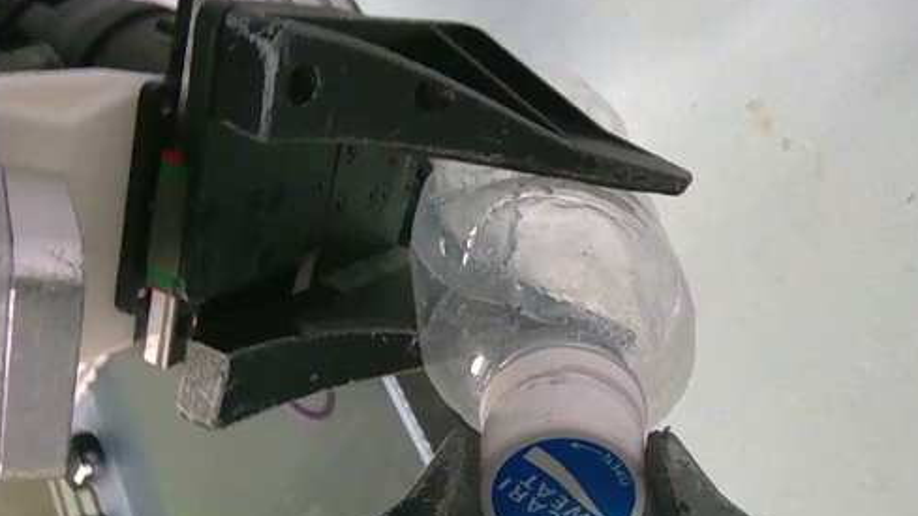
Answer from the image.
- the bottle at (x=545, y=267) distance from lens: 17 centimetres.
